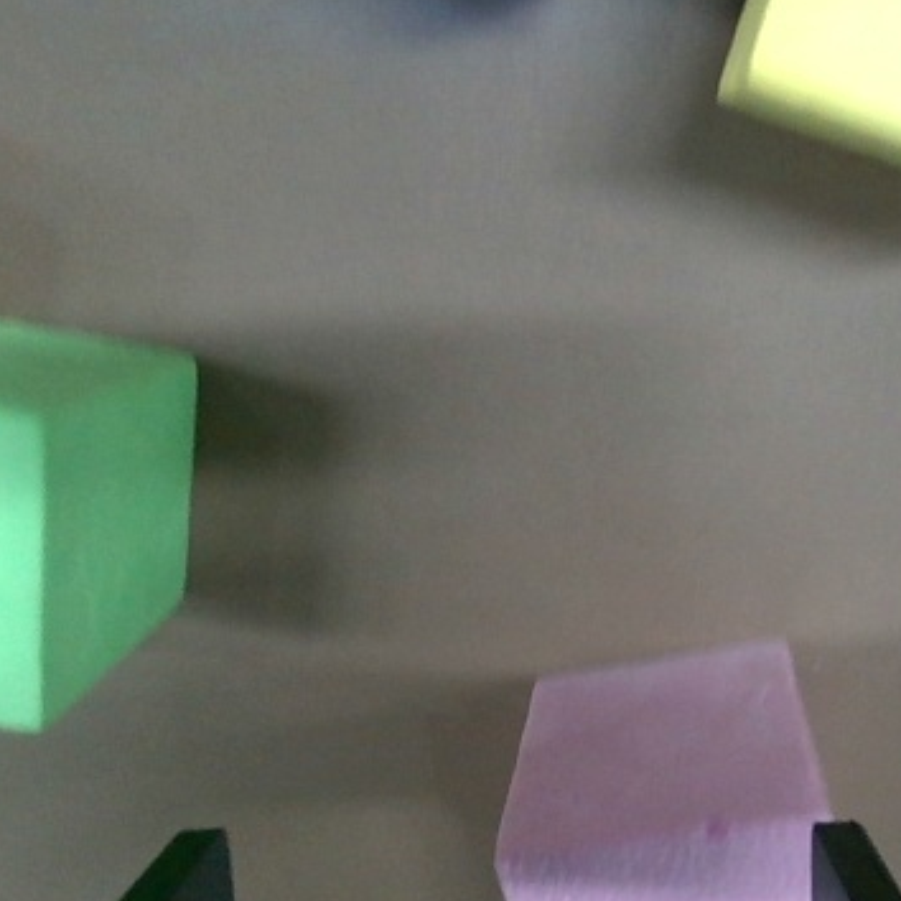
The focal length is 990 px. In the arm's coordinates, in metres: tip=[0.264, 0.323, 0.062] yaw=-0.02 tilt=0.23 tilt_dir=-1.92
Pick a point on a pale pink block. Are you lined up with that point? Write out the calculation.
Pale pink block: pixel (670, 848)
Spot straight below the gripper: (560, 645)
Offset right in the image ~ 0.025 m
Offset up in the image ~ -0.004 m
Image right, in the arm's axes = (cos(yaw), sin(yaw)) = (cos(-0.02), sin(-0.02)) = (1.000, -0.020)
Image up, in the arm's axes = (-sin(yaw), cos(yaw)) = (0.020, 1.000)
Move = offset right * image right + offset up * image up = 0.025 * (1.000, -0.020) + (-0.004) * (0.020, 1.000) = (0.025, -0.005) m
Target = tip + move = (0.264, 0.323) + (0.025, -0.005) = (0.289, 0.318) m
Length of the move = sqrt(0.025**2 + (-0.005)**2) = 0.025 m
Lined up (within 0.02 m)? 0.025 >= 0.02, so no
